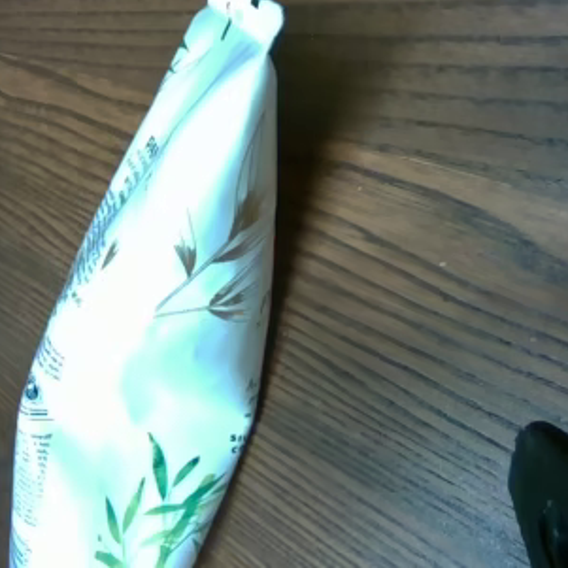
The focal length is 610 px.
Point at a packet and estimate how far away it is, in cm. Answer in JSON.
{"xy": [138, 399], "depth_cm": 14.6}
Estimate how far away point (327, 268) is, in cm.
15.3
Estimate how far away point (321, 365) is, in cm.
15.8
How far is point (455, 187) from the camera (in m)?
0.13
